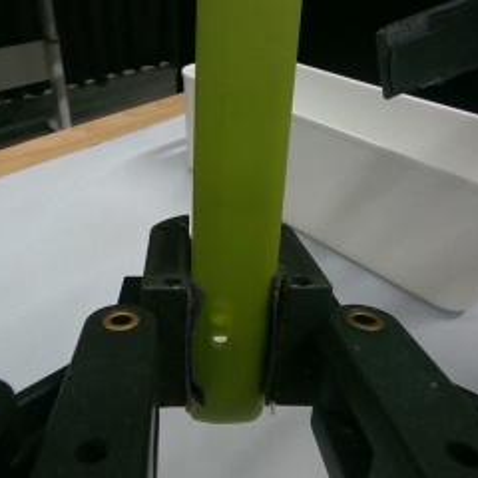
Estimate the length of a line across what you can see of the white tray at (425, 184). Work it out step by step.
True size ~ 13.3 cm
Edge pixels: (396, 282), (445, 107)
Size in the image = sqrt((445 - 396)**2 + (282 - 107)**2) = 182 px
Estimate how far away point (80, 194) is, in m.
0.39
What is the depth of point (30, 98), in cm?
221.6
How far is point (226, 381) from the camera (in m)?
0.09
